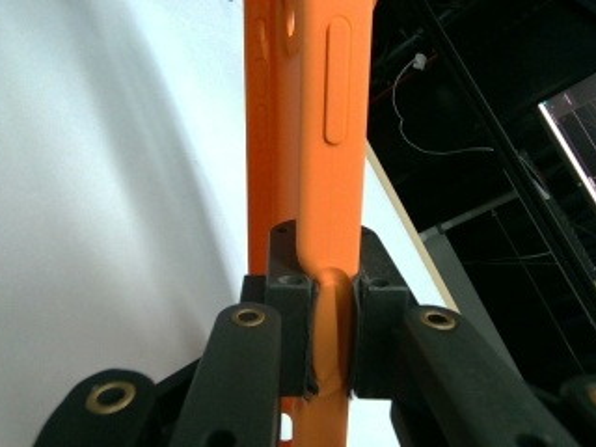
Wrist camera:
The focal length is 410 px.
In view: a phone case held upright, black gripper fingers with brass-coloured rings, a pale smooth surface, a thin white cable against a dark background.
Range to point column 168, row 218?
Answer: about 0.175 m
Relative to the camera, is point column 419, row 207 farther off than the orange phone case near column 308, row 140? Reply YES or NO.
Answer: YES
Distance from camera to point column 248, row 365: does it exceed 0.1 m? Reply YES or NO.
Answer: NO
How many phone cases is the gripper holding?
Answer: Just one
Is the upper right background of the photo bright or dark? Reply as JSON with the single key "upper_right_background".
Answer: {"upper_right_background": "dark"}
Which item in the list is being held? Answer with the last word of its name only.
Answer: Case
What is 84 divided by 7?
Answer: Twelve
